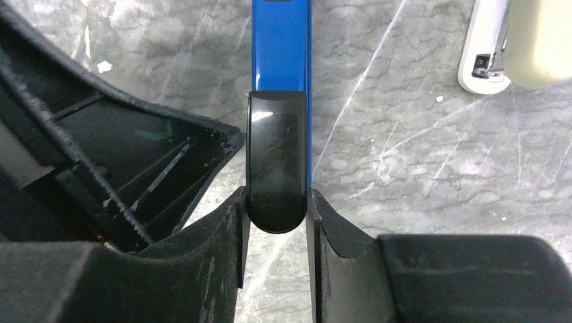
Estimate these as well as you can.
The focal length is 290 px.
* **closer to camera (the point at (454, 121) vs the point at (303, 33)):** the point at (303, 33)
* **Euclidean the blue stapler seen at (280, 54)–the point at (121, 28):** 105 mm
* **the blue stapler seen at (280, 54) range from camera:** 129 mm
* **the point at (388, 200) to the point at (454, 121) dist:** 65 mm
